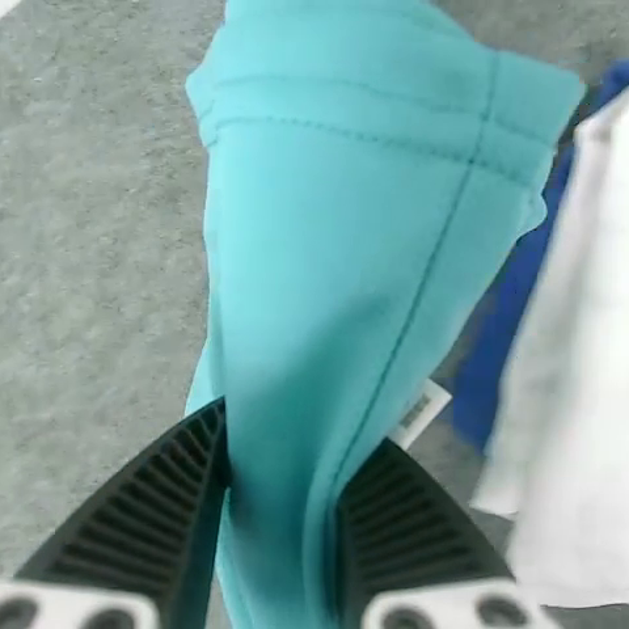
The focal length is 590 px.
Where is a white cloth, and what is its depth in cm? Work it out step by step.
Location: (623, 328)
Endpoints: (598, 113), (598, 604)
Apparent size = 604 − 113 = 491 px
Real size ≈ 16.7 cm
Distance = focal length × real size / apparent size = 590 × 16.7 / 491 = 20.1 cm
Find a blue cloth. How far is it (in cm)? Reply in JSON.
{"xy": [488, 372], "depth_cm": 23.7}
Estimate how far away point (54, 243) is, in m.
0.310
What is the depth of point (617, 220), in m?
0.191
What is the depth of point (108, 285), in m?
0.300
